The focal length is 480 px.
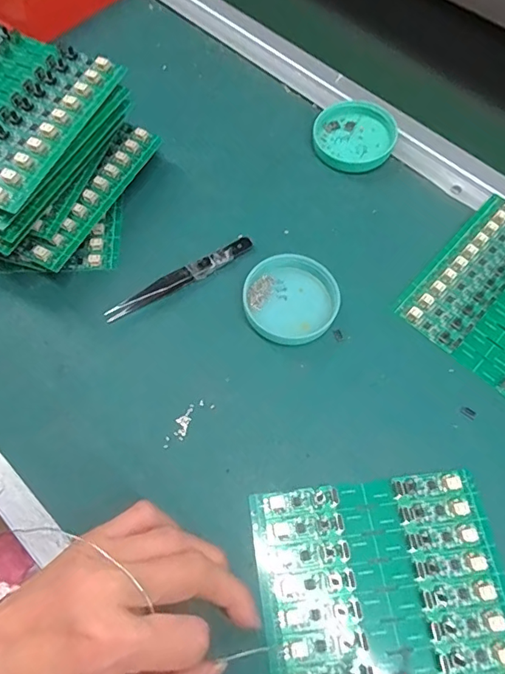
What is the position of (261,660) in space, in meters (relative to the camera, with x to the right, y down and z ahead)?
(0.004, 0.170, 0.259)

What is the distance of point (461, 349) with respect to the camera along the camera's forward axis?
1.087ft

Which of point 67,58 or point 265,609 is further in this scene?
point 67,58

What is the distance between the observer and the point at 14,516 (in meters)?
0.267

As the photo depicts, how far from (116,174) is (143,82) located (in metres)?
0.128

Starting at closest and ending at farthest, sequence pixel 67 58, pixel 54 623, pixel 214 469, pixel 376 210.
pixel 54 623
pixel 214 469
pixel 67 58
pixel 376 210

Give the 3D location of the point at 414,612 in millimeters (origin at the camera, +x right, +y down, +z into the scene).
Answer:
(86, 147, 266)

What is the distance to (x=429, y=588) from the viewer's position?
27.1cm

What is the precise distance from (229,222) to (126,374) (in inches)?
5.57

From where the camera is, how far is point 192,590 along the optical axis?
0.225 m

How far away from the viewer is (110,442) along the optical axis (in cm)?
29.3

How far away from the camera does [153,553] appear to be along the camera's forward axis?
231 millimetres

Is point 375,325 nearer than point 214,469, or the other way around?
point 214,469

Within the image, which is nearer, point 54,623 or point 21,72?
point 54,623

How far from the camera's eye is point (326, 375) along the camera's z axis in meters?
0.318

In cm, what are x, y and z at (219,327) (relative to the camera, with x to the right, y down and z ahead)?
(-2.3, -0.7, 32.6)

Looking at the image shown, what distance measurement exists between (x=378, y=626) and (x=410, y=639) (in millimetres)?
17

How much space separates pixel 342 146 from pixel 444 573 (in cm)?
31.9

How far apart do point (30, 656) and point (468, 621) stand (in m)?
0.218

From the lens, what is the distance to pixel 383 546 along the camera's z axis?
27.8 cm

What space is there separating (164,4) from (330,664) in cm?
57.3

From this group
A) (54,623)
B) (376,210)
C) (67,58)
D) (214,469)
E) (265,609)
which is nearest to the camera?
(54,623)

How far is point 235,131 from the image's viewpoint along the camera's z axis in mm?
411
